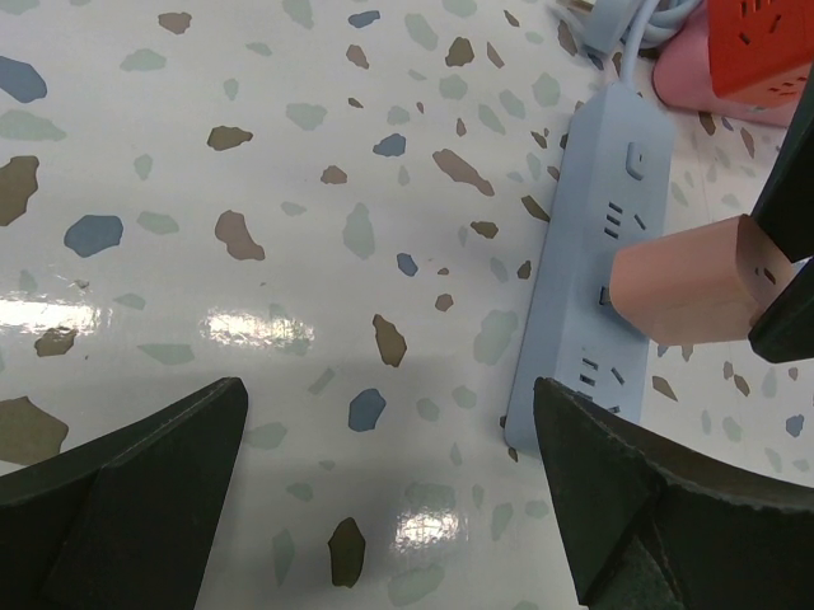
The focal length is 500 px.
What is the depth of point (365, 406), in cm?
17.1
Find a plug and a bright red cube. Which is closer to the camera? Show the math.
Plug: pixel (687, 280), depth ≈ 15.1 cm
Bright red cube: pixel (763, 45), depth ≈ 22.9 cm
Depths: 15.1 < 22.9
Closer to the camera: plug
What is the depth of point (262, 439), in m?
0.154
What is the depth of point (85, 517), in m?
0.075
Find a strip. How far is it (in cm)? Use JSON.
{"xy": [579, 345], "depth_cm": 18.2}
